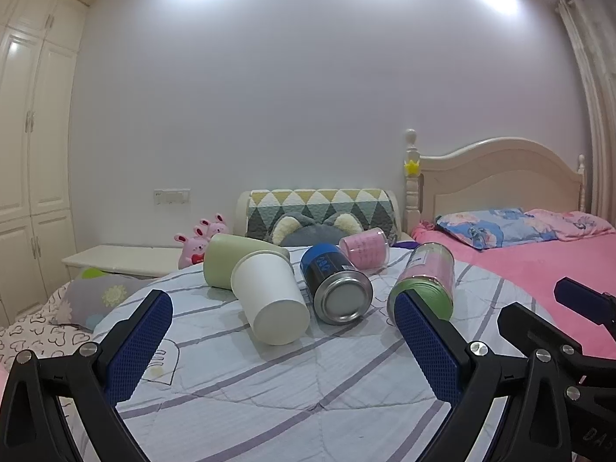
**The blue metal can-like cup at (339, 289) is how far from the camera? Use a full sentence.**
The blue metal can-like cup at (339, 289) lies at roughly 0.255m from the camera.

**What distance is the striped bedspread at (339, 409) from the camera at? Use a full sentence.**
In this image, the depth of the striped bedspread at (339, 409) is roughly 0.143m.

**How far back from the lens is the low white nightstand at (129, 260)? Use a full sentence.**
The range from the camera to the low white nightstand at (129, 260) is 1.265m.

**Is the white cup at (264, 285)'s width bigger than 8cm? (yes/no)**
no

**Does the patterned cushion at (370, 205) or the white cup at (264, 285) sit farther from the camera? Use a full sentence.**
Measured from the camera, the farther of the patterned cushion at (370, 205) and the white cup at (264, 285) is the patterned cushion.

